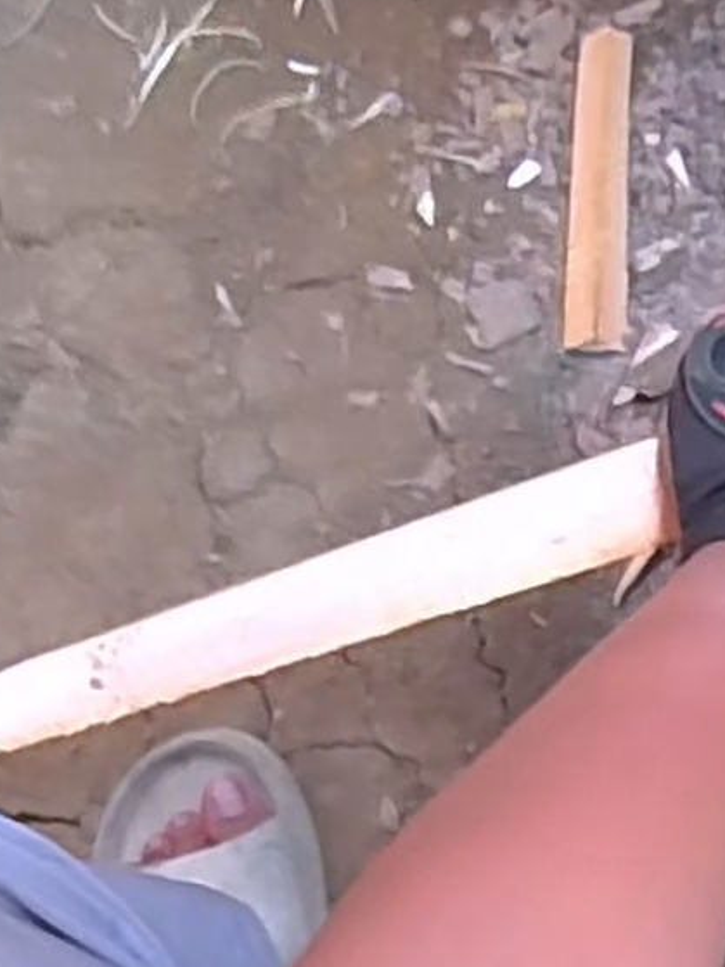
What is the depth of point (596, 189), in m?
0.74
